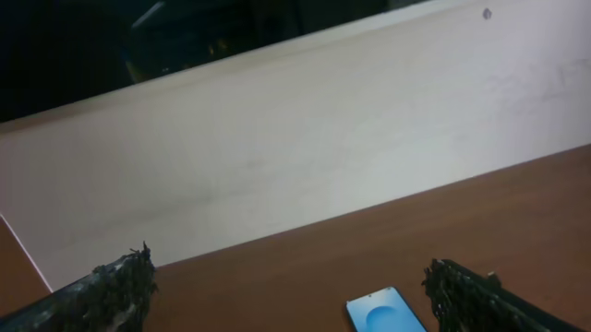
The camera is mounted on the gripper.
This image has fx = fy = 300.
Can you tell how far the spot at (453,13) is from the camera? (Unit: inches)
23.1 in
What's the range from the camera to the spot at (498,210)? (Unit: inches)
21.1 in
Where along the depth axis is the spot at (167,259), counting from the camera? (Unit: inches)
26.7 in
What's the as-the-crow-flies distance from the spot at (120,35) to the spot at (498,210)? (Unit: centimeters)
78.3 cm
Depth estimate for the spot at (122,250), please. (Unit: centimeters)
66.6 cm
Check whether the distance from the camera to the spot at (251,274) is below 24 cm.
no
